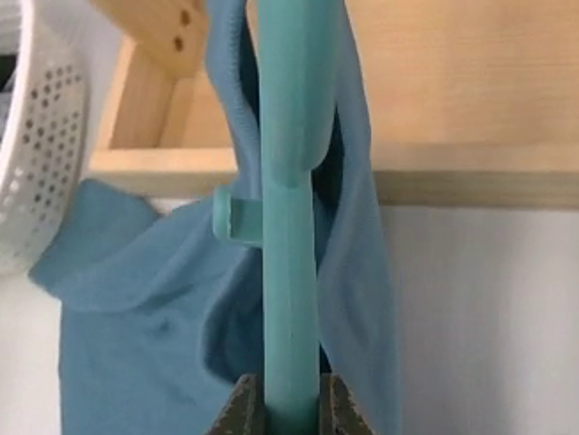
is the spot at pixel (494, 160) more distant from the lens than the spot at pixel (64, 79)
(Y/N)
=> N.
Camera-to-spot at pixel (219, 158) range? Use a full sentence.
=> The z-distance from the camera to the spot at pixel (219, 158) is 429 mm.
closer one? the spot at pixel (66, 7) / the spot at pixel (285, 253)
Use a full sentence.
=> Of the spot at pixel (66, 7) and the spot at pixel (285, 253), the lower depth value goes to the spot at pixel (285, 253).
